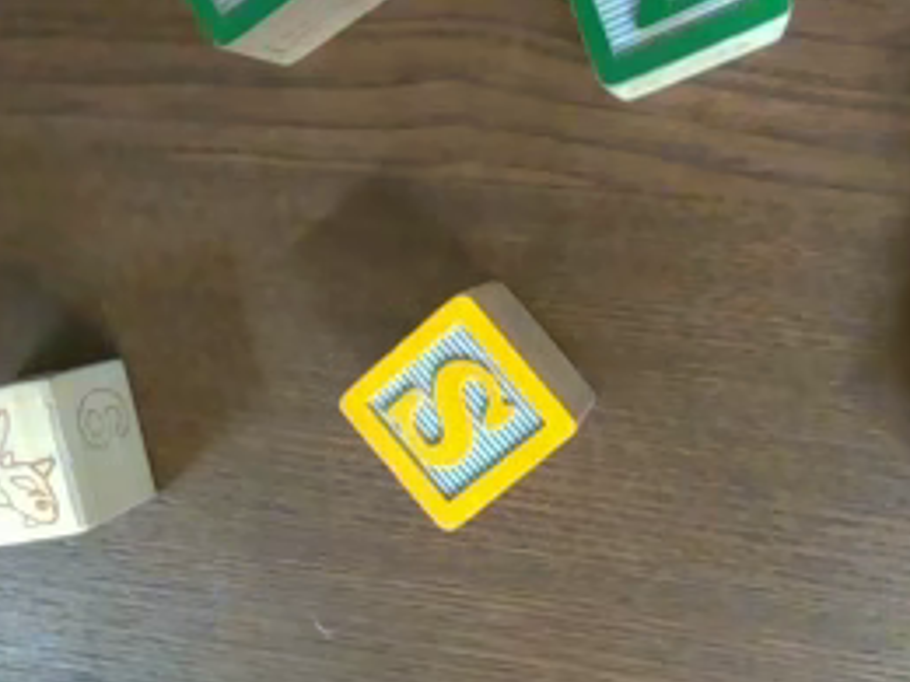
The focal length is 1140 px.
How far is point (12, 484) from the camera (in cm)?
21.6
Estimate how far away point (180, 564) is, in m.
0.245
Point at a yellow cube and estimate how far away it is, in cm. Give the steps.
Position in the image: (474, 403)
Opposite edges: (412, 336), (527, 472)
Apparent span = sqrt((527 - 412)**2 + (472 - 336)**2) = 178 px
True span ~ 3.0 cm
Distance = focal length * true span / apparent span = 1140 * 3.0 / 178 = 19.2 cm
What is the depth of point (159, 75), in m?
0.224
